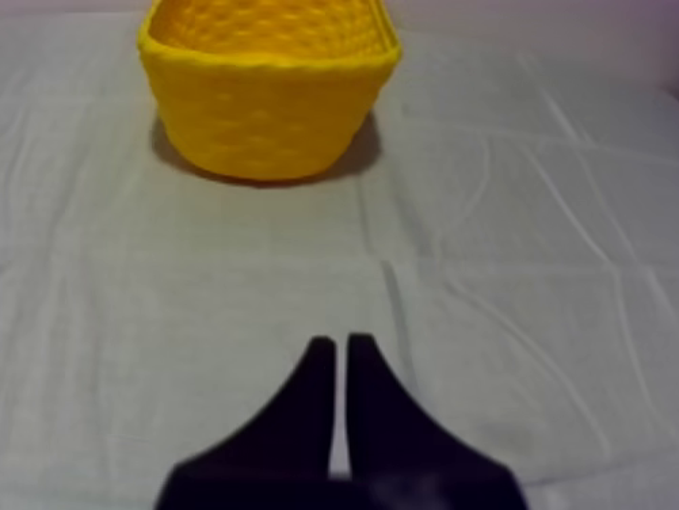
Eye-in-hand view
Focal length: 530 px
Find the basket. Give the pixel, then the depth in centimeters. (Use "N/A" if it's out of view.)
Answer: (269, 84), 30 cm
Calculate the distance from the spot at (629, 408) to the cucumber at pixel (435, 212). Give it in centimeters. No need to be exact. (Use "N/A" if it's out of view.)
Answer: N/A
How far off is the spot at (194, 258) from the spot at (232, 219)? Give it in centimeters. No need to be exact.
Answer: 4
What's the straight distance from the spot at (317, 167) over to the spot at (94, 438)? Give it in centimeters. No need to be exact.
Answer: 24
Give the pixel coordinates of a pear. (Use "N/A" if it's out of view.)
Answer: N/A
